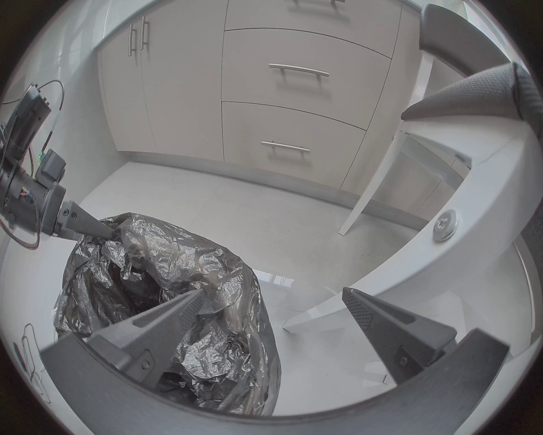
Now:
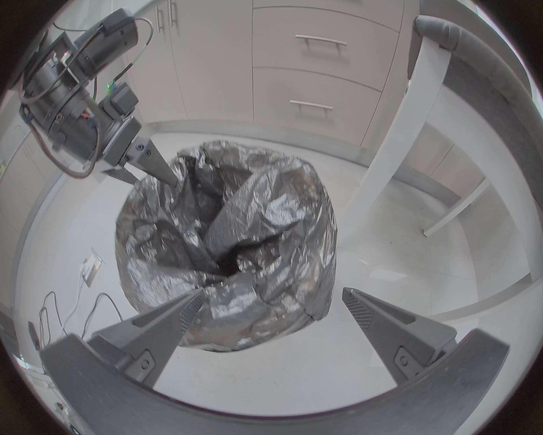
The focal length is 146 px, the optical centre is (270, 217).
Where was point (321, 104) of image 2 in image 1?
[297, 145]
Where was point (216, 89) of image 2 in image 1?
[184, 124]
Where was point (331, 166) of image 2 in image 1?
[308, 210]
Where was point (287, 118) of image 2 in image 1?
[259, 160]
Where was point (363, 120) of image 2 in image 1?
[343, 162]
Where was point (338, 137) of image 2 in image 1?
[315, 180]
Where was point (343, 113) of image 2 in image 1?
[322, 155]
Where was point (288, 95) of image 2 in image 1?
[260, 134]
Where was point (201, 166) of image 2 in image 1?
[130, 274]
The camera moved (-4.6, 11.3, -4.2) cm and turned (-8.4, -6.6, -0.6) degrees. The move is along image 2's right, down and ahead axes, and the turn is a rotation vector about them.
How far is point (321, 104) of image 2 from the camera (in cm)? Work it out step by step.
Match in image 1: (297, 145)
Lens distortion: too large to triangulate
Depth by eye ≈ 43.0 cm
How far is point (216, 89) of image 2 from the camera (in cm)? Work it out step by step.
Match in image 1: (184, 124)
Lens distortion: too large to triangulate
Depth by eye ≈ 46.7 cm
